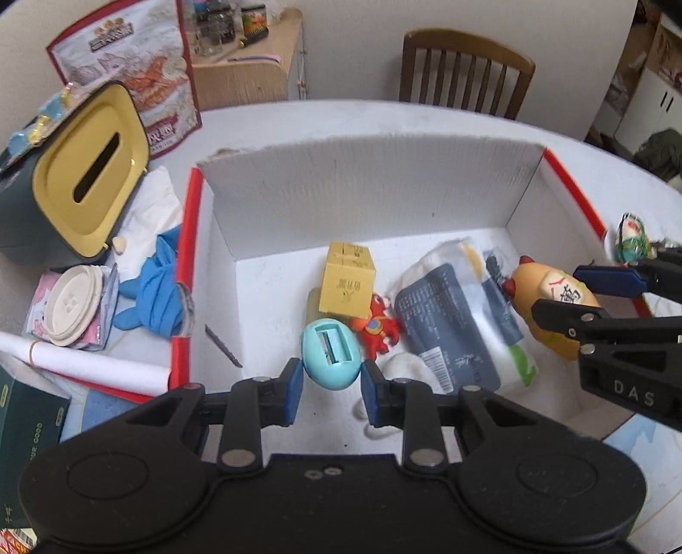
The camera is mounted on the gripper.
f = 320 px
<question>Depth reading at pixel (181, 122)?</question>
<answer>35.7 cm.</answer>
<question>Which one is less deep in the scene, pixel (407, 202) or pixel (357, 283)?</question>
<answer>Pixel (357, 283).</answer>
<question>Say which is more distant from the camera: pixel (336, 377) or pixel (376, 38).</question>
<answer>Pixel (376, 38).</answer>
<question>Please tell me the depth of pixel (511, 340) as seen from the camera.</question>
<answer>17.7 cm.</answer>
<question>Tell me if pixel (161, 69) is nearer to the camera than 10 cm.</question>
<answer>No.</answer>
